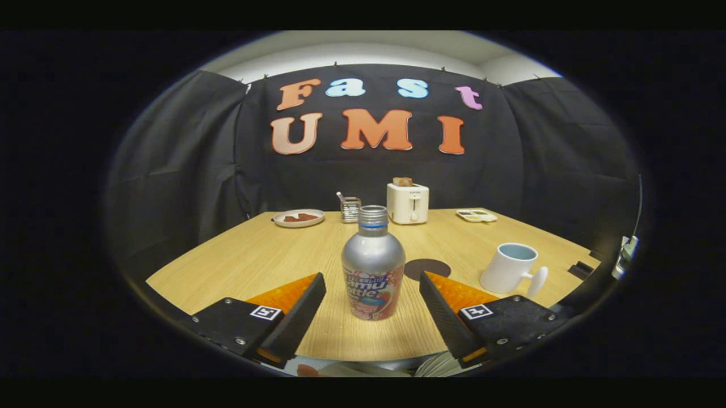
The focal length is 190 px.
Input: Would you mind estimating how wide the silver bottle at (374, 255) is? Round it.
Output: 6 cm
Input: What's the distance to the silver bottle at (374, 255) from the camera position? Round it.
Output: 17 cm
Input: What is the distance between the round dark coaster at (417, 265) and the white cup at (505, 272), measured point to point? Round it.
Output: 19 cm
